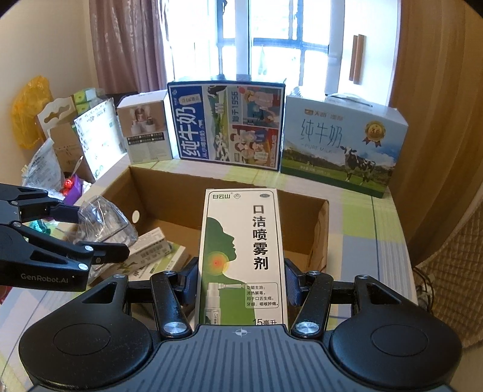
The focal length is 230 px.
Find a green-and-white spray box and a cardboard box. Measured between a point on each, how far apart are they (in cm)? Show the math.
Green-and-white spray box: at (242, 270), depth ≈ 11.6 cm
Cardboard box: at (343, 142), depth ≈ 43.2 cm
Difference in the image plane ≈ 27.7 cm
Depth difference = 43.2 − 11.6 = 31.6 cm
Straight-line distance = √(difference in the image plane² + depth difference²) = √(27.7² + 31.6²) = 42.0 cm
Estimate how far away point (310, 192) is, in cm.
49.6
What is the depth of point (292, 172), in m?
0.536
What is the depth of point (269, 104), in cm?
44.2
